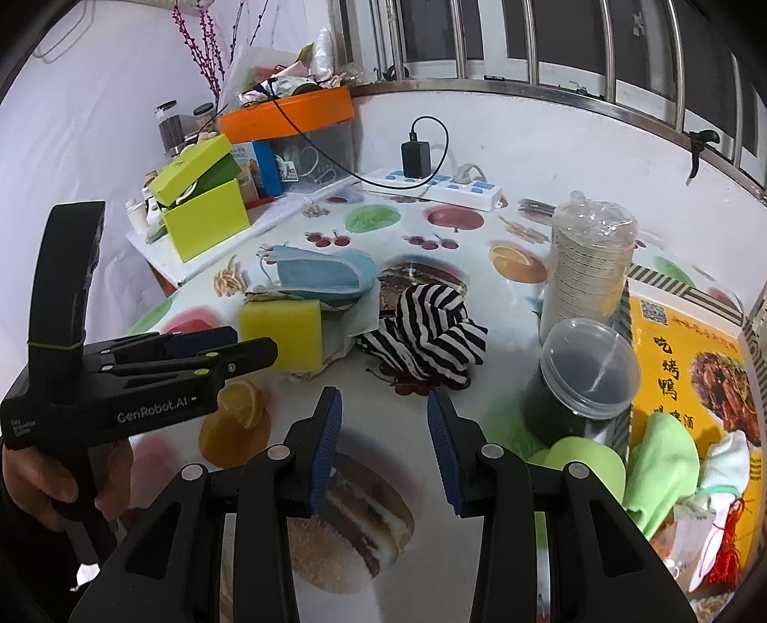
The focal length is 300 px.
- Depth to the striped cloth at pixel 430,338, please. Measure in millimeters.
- 190 mm
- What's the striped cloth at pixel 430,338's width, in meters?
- 0.071 m
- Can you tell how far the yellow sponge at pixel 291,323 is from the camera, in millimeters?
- 192 mm
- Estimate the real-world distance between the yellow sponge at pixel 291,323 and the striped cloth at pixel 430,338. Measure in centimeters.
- 9.2 cm
